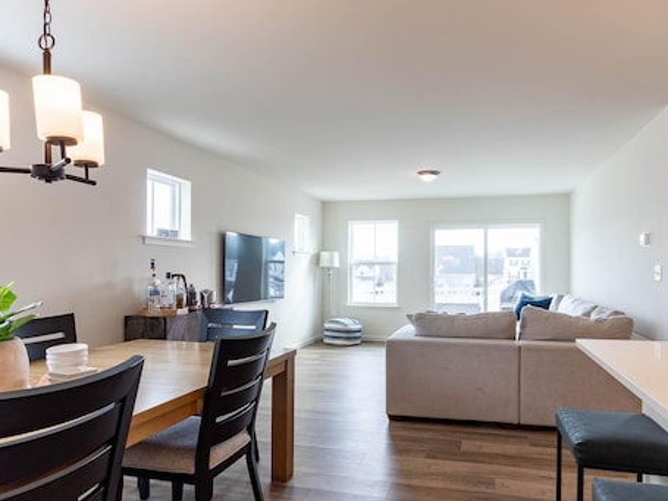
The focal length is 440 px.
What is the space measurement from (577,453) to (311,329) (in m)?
5.96

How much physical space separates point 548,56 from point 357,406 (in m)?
2.99

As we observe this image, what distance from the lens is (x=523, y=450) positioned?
2.84 metres

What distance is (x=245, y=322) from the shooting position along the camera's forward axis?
284cm

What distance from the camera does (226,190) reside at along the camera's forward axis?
5.03 metres

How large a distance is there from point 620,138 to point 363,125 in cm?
236

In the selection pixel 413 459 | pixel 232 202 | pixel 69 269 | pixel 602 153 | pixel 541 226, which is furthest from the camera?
pixel 541 226

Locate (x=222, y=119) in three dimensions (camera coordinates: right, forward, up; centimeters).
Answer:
(-88, 367, 104)

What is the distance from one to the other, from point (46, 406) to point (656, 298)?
3788 mm

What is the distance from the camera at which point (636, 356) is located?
1465 millimetres

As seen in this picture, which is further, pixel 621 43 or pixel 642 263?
pixel 642 263

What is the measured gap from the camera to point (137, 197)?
3.82m

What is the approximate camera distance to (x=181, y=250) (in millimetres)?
4310

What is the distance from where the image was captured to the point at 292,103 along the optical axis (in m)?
3.27

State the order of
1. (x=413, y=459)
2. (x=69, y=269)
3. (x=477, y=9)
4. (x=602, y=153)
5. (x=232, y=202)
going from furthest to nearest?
1. (x=232, y=202)
2. (x=602, y=153)
3. (x=69, y=269)
4. (x=413, y=459)
5. (x=477, y=9)

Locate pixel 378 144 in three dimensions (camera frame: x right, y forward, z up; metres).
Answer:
(0.43, 4.26, 1.01)

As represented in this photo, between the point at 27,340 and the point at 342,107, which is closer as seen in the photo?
the point at 27,340

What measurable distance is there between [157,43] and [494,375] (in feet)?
10.1

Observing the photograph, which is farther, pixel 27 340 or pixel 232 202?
pixel 232 202

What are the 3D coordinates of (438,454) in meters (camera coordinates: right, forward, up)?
(0.68, 2.82, -1.33)

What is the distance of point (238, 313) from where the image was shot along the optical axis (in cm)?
289

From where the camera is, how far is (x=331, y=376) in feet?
16.1

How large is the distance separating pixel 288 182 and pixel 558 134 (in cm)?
354
